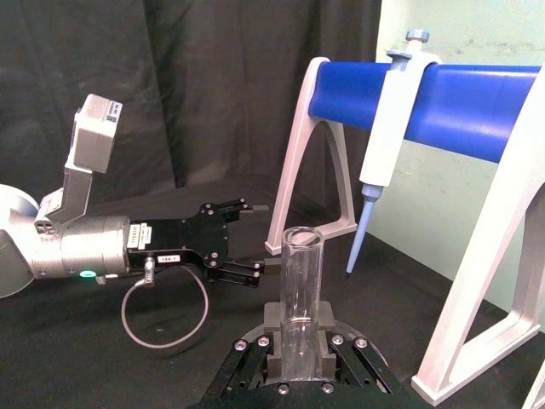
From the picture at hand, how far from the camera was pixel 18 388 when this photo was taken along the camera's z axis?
12.48 inches

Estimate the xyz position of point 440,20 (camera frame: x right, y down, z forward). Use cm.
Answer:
(33.8, -36.9, 66.5)

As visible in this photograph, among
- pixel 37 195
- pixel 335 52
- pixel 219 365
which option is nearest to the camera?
pixel 219 365

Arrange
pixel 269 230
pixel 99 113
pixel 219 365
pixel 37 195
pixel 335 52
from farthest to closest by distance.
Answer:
pixel 335 52 → pixel 37 195 → pixel 269 230 → pixel 219 365 → pixel 99 113

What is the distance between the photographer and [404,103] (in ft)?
0.96

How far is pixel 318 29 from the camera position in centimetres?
72.4

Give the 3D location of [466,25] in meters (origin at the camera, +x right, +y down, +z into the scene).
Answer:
(0.367, -0.339, 0.627)

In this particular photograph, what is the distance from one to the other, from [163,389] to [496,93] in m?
0.38

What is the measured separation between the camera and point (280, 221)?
1.666 feet

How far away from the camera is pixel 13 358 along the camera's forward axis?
346mm

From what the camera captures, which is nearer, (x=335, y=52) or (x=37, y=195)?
(x=37, y=195)

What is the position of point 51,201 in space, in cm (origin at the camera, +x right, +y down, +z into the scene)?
(-18.5, -0.3, 27.9)

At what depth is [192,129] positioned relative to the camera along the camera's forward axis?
73.5cm

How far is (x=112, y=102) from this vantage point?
24.2 cm

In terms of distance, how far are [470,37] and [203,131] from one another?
0.56 meters

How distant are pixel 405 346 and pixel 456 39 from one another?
59.6cm

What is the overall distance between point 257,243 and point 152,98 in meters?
0.36

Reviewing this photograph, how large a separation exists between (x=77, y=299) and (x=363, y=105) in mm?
421

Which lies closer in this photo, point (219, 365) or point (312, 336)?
point (312, 336)

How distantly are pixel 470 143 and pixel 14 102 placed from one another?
2.260 ft

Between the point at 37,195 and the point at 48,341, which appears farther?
the point at 37,195

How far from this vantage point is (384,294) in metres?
0.44

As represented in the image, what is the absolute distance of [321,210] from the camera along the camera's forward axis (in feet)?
2.15
